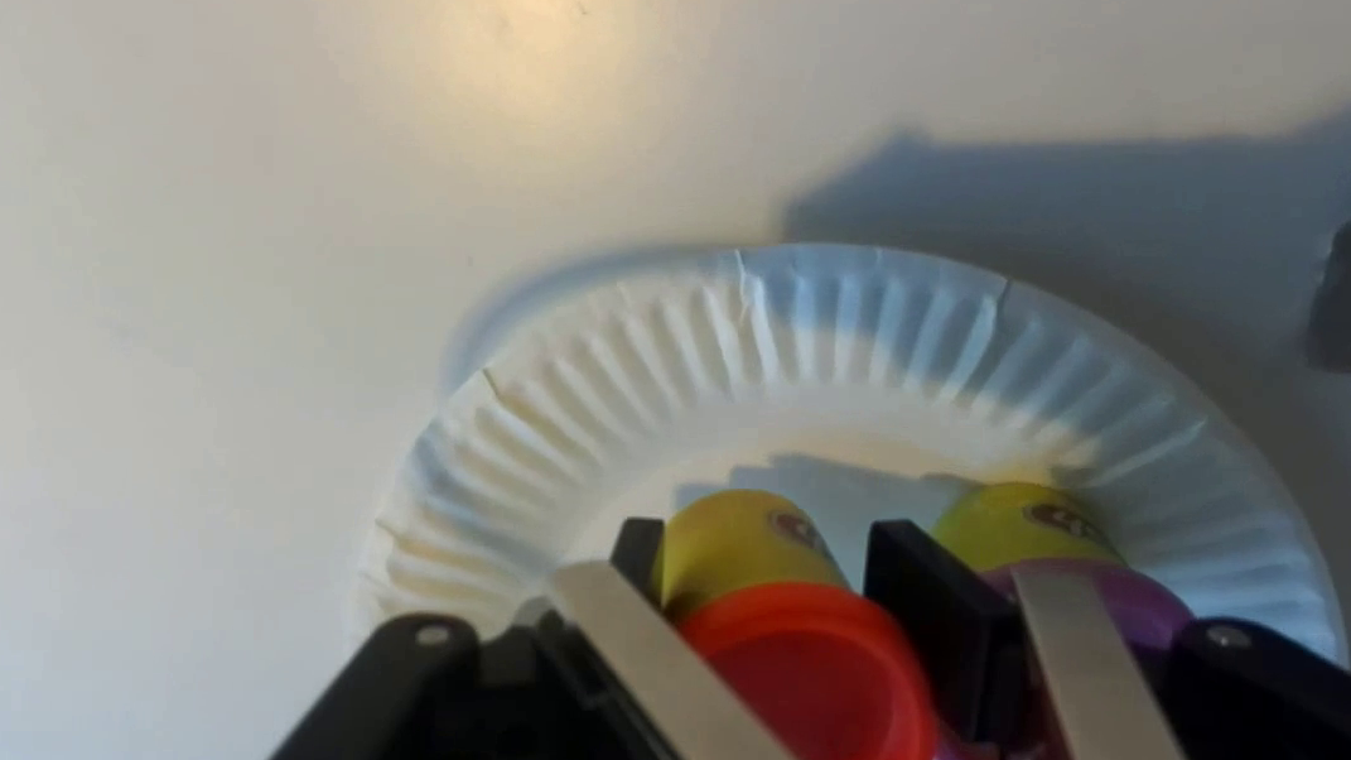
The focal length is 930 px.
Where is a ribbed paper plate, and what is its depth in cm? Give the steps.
Pixel: (852, 376)
Opposite edges: (419, 439), (1260, 457)
Apparent span = sqrt((1260 - 419)^2 + (457 - 439)^2) = 841 px
Actual span ≈ 17.5 cm
Distance from the camera = focal length * actual span / apparent span = 930 * 17.5 / 841 = 19.4 cm
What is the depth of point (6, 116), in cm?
21.8
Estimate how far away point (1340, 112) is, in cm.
17.1
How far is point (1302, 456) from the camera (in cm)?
19.3
